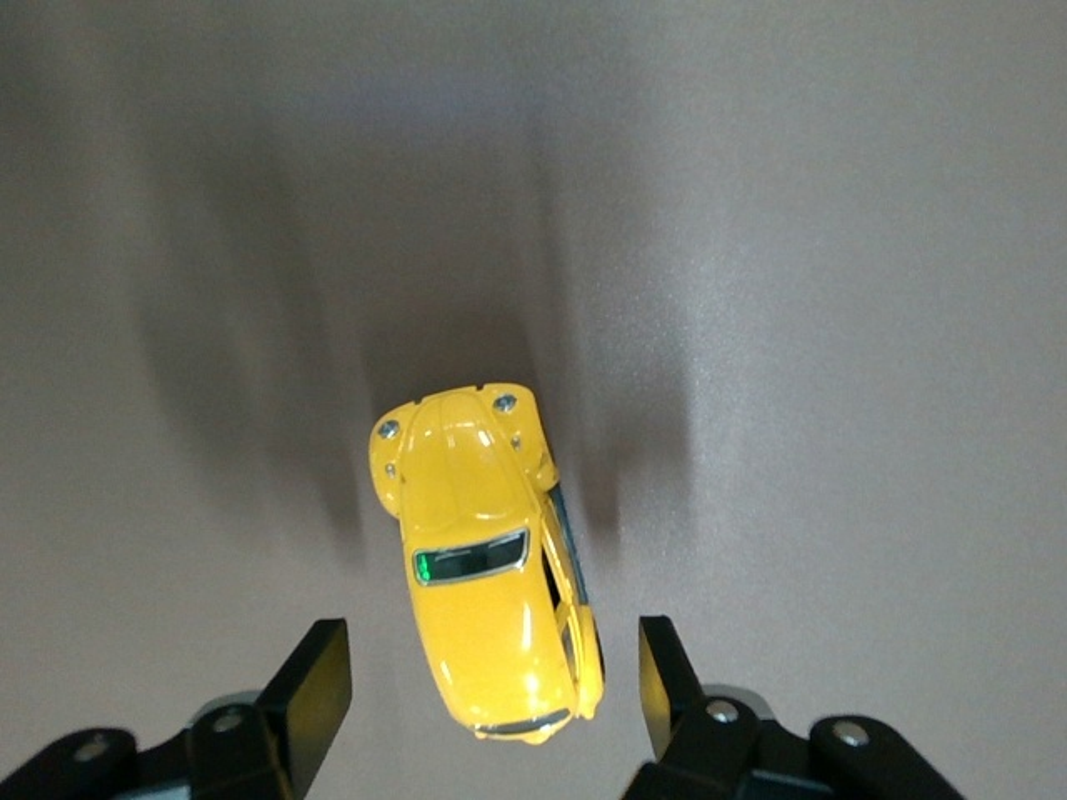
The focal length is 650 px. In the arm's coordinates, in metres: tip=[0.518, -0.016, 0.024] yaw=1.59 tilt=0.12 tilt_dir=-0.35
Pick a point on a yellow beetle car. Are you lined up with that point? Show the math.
Yellow beetle car: at (489, 559)
Spot straight below the gripper: (495, 637)
Gap right in the image ≈ 0.001 m
Gap up in the image ≈ 0.028 m
Image right, in the arm's axes = (cos(yaw), sin(yaw)) = (cos(1.59), sin(1.59)) = (-0.019, 1.000)
Image up, in the arm's axes = (-sin(yaw), cos(yaw)) = (-1.000, -0.019)
Move = gap right * image right + gap up * image up = 0.001 * (-0.019, 1.000) + 0.028 * (-1.000, -0.019) = (-0.028, 0.000) m
Target = tip + move = (0.518, -0.016) + (-0.028, 0.000) = (0.490, -0.016) m
Length of the move = sqrt((-0.028)^2 + 0.000^2) = 0.028 m
Lined up (within 0.02 m)? 0.028 >= 0.02, so no
